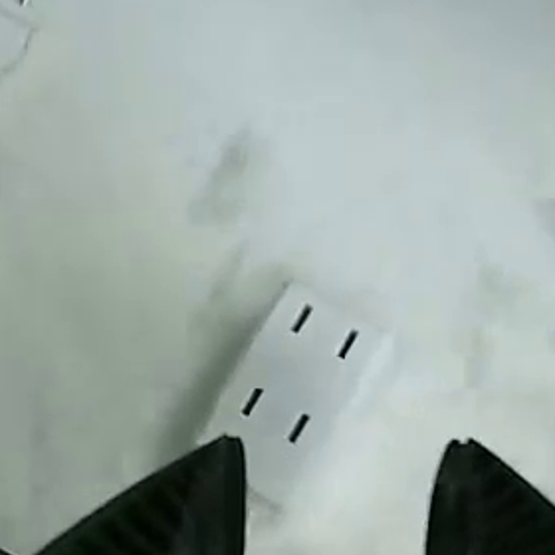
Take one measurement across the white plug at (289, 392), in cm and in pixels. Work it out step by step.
Physical span ~ 2.8 cm
Endpoints: (242, 360), (337, 424)
Apparent span = sqrt((337 - 242)**2 + (424 - 360)**2) = 115 px
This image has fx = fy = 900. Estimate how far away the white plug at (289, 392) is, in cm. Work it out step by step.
Depth = focal length * physical span / apparent span = 900 * 2.8 / 115 = 21.9 cm
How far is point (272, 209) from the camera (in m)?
0.246
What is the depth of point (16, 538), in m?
0.223
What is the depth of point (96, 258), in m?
0.246
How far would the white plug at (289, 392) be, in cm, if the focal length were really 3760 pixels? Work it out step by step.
Depth = focal length * physical span / apparent span = 3760 * 2.8 / 115 = 91.5 cm
